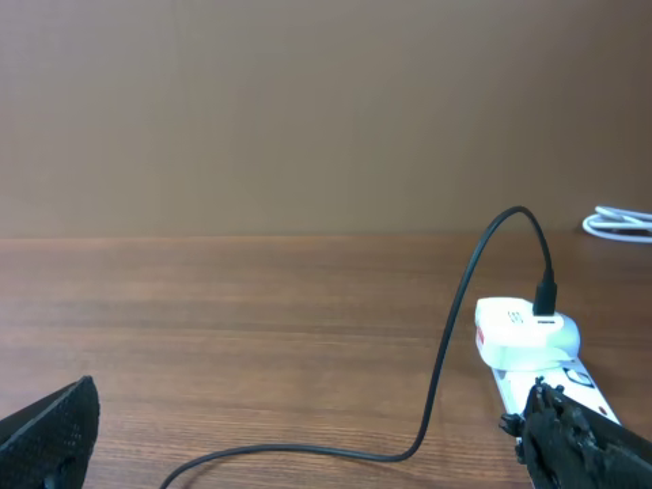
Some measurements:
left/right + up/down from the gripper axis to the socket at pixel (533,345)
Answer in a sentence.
You'd move 16.0 cm right and 12.8 cm down.
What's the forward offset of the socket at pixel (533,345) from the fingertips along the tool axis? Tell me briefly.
Around 18.7 cm forward.
